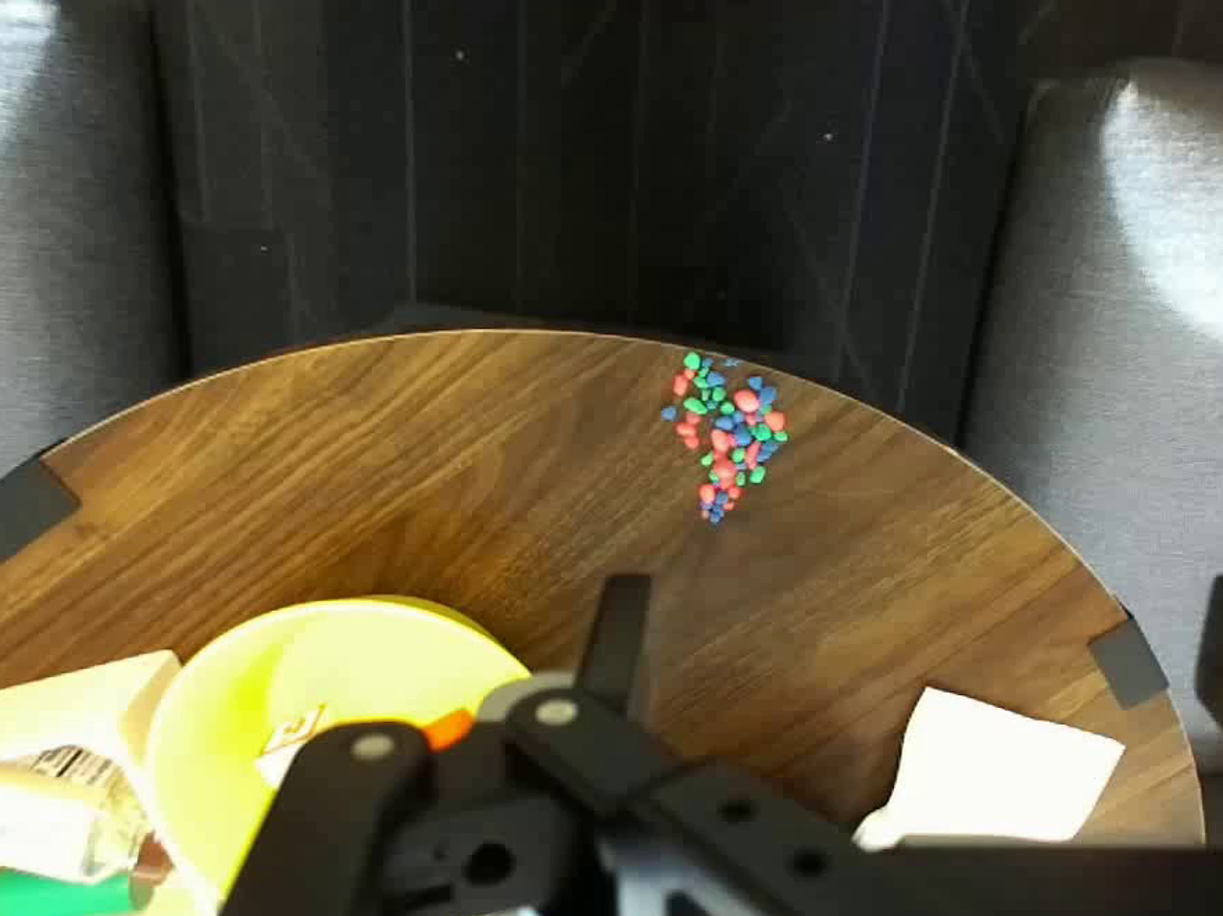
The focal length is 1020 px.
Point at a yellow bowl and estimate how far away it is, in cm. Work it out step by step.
Pixel: (385, 657)
Opposite edges: (155, 823), (437, 605)
Span in the image = √((437 - 155)² + (823 - 605)²) = 356 px
Real span ≈ 15.5 cm
Distance = focal length · real span / span in the image = 1020 · 15.5 / 356 = 44.4 cm
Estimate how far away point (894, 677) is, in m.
0.52
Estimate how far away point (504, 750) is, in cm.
11.3
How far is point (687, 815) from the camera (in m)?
0.09
